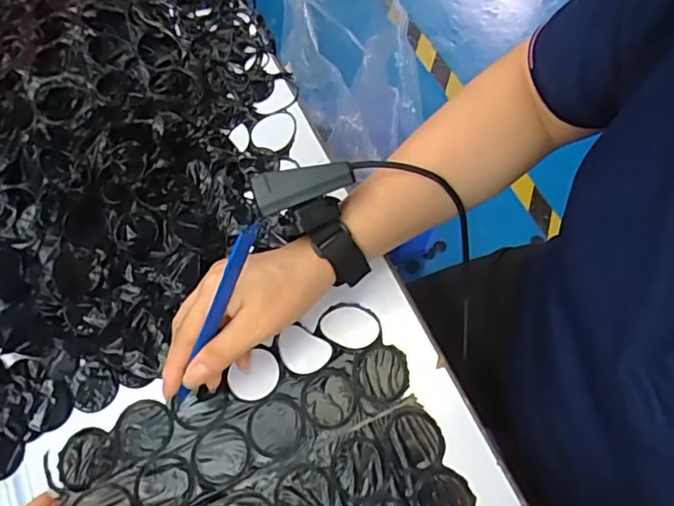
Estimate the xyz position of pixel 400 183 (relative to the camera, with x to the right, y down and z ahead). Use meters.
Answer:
(0.045, -0.049, 0.392)

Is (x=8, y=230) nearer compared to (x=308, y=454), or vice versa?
(x=308, y=454)

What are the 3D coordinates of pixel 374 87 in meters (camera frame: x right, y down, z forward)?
(0.062, -0.274, 0.911)

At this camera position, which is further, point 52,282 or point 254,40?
point 254,40

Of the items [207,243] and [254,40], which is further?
[254,40]

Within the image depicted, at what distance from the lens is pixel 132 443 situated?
1.305 ft

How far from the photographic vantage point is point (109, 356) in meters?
0.414

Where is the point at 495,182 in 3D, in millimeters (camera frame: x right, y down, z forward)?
(119, -53, 414)

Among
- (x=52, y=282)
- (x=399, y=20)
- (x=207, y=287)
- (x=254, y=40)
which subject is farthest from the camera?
(x=399, y=20)

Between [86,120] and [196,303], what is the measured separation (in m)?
0.211

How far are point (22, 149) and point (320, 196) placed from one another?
25.4 centimetres

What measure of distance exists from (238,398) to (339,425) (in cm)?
7.5

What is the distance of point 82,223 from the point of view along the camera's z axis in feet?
1.420

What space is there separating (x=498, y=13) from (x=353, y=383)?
1.392 m

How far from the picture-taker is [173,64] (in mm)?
501

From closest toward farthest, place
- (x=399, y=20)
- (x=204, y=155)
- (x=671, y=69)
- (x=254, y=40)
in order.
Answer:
(x=671, y=69) → (x=204, y=155) → (x=254, y=40) → (x=399, y=20)

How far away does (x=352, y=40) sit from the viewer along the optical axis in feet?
3.187

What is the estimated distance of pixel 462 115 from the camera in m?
0.397

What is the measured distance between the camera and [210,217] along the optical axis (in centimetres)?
45.5

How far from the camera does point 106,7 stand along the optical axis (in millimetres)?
504

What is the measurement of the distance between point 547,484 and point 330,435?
19.7cm

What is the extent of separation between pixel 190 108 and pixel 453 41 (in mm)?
1114

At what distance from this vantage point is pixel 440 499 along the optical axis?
0.376m
